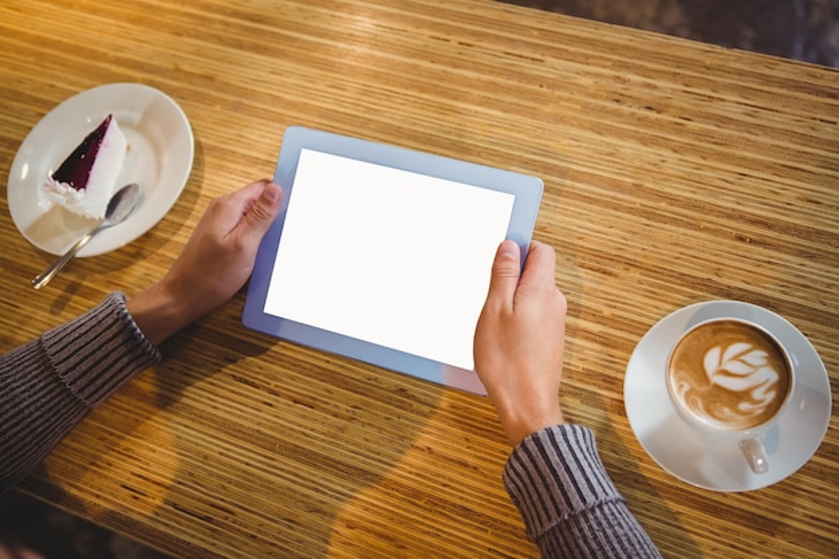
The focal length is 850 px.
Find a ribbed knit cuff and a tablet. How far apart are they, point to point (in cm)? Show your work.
Ribbed knit cuff: pixel (556, 477), depth ≈ 68.0 cm
Tablet: pixel (385, 254), depth ≈ 75.7 cm
Offset across the image ≈ 22.9 cm
Depth offset = 75.7 − 68.0 = 7.7 cm
Distance = √(offset across the image² + depth offset²) = √(22.9² + 7.7²) = 24.2 cm
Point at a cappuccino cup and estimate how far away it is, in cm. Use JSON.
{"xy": [731, 382], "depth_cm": 67.6}
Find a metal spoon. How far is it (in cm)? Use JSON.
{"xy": [109, 220], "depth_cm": 81.3}
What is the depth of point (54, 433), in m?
0.78
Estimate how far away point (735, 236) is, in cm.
73.5
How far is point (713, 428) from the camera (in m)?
0.67
